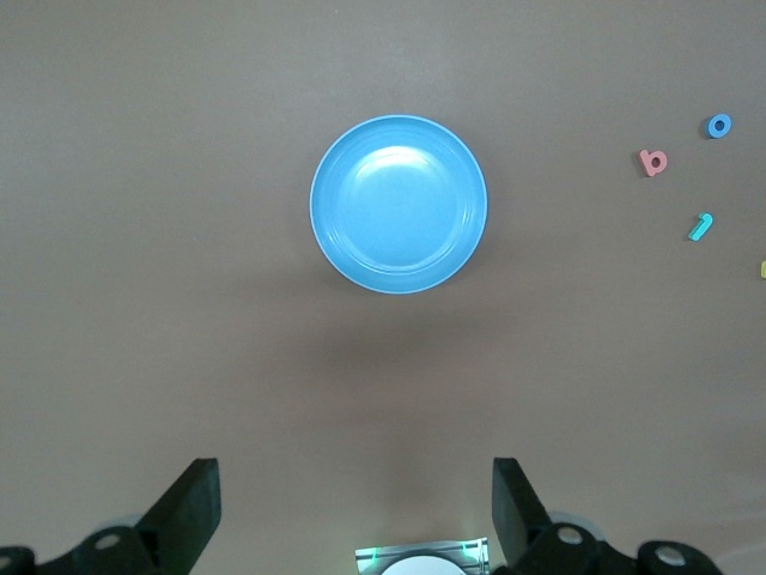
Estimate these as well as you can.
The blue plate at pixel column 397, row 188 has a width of 19.7 cm.
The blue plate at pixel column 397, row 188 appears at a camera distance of 52.9 cm.
